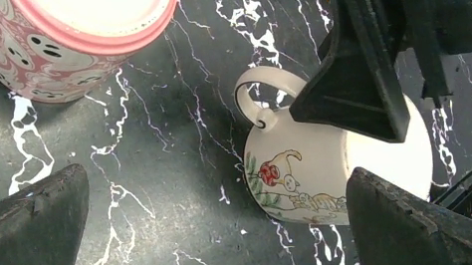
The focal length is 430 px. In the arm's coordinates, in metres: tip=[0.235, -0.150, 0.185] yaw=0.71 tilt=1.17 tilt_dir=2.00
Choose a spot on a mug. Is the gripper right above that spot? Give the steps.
Mug: at (303, 159)
Going straight down, the gripper lands at: (77, 194)
Gap right in the picture ≈ 0.136 m
Gap up in the picture ≈ 0.024 m
Picture right, in the arm's axes = (cos(yaw), sin(yaw)) = (cos(0.71), sin(0.71)) = (0.758, 0.652)
Picture up, in the arm's axes = (-sin(yaw), cos(yaw)) = (-0.652, 0.758)
Move = gap right · picture right + gap up · picture up = 0.136 · (0.758, 0.652) + 0.024 · (-0.652, 0.758) = (0.087, 0.107) m
Target = tip + move = (0.235, -0.150) + (0.087, 0.107) = (0.322, -0.043) m
Distance to move = √(0.087² + 0.107²) = 0.138 m
Lined up (within 0.02 m)? 0.138 ≥ 0.02, so no
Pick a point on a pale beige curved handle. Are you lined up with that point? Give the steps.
Pale beige curved handle: at (267, 75)
Going straight down, the gripper lands at: (77, 194)
Gap right in the picture ≈ 0.109 m
Gap up in the picture ≈ 0.086 m
Picture right, in the arm's axes = (cos(yaw), sin(yaw)) = (cos(0.71), sin(0.71)) = (0.758, 0.652)
Picture up, in the arm's axes = (-sin(yaw), cos(yaw)) = (-0.652, 0.758)
Move = gap right · picture right + gap up · picture up = 0.109 · (0.758, 0.652) + 0.086 · (-0.652, 0.758) = (0.027, 0.136) m
Target = tip + move = (0.235, -0.150) + (0.027, 0.136) = (0.262, -0.014) m
Distance to move = √(0.027² + 0.136²) = 0.139 m
Lined up (within 0.02 m)? 0.139 ≥ 0.02, so no
